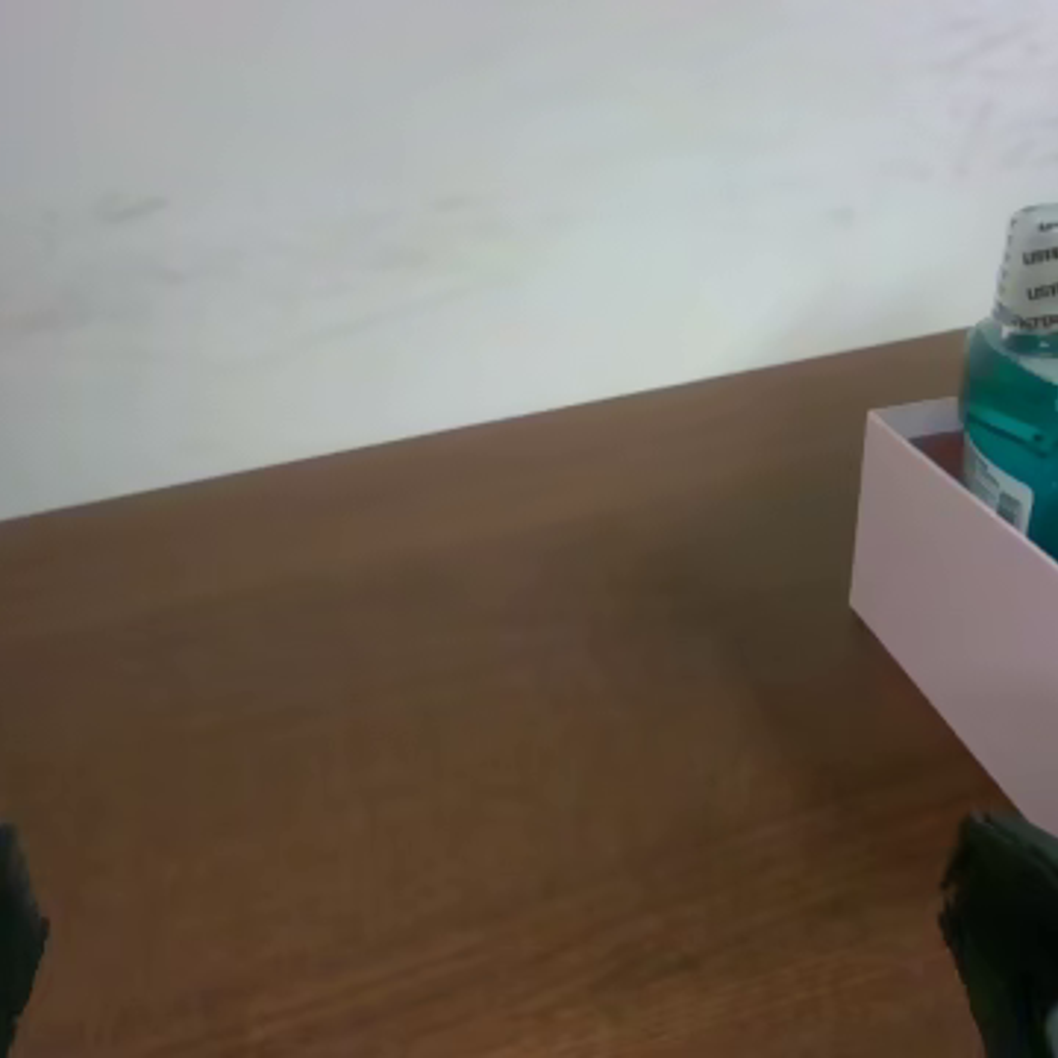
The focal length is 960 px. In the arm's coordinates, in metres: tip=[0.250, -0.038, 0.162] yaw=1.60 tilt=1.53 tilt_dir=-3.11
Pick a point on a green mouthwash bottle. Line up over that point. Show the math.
Green mouthwash bottle: pixel (1044, 398)
Where the gripper would land: below the picture
Error right in the picture ≈ 0.162 m
Error up in the picture ≈ 0.208 m
Picture right, in the arm's axes = (cos(yaw), sin(yaw)) = (cos(1.60), sin(1.60)) = (-0.029, 1.000)
Picture up, in the arm's axes = (-sin(yaw), cos(yaw)) = (-1.000, -0.029)
Move = error right · picture right + error up · picture up = 0.162 · (-0.029, 1.000) + 0.208 · (-1.000, -0.029) = (-0.213, 0.156) m
Target = tip + move = (0.250, -0.038) + (-0.213, 0.156) = (0.037, 0.118) m
Length of the move = √((-0.213)² + 0.156²) = 0.264 m
Lined up to begin with (within 0.02 m)? 0.264 ≥ 0.02, so no
